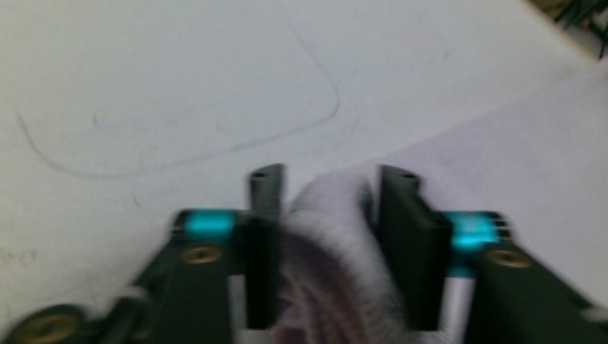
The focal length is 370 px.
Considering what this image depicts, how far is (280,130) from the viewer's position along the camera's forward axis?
17.3 cm

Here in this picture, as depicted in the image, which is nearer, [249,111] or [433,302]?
[433,302]

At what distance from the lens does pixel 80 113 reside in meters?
0.14

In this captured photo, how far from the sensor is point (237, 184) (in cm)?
14.7

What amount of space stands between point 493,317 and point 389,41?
22.9cm

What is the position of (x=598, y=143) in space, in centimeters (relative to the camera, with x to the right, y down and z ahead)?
(21.8, -2.1, 27.8)

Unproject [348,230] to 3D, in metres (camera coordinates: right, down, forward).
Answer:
(0.011, 0.014, 0.090)

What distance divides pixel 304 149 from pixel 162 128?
6.2 cm

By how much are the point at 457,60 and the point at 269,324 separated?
0.26 meters

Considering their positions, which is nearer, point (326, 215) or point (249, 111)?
point (326, 215)

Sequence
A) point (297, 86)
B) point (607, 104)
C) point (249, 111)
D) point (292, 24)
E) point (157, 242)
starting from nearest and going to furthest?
point (157, 242) → point (249, 111) → point (297, 86) → point (292, 24) → point (607, 104)

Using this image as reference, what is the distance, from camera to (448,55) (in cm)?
27.9

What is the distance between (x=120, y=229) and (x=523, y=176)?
0.706ft

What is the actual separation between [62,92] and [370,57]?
6.81 inches

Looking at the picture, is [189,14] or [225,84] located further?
[189,14]

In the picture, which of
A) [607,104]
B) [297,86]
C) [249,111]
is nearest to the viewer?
[249,111]

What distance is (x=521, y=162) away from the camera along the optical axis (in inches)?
8.97

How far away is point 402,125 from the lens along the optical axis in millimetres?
209

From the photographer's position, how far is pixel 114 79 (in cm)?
15.6

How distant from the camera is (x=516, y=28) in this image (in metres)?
0.37

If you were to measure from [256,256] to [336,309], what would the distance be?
0.02m

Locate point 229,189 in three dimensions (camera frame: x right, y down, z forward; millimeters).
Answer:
(-29, 7, 144)

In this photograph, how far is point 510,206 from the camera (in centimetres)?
19.9
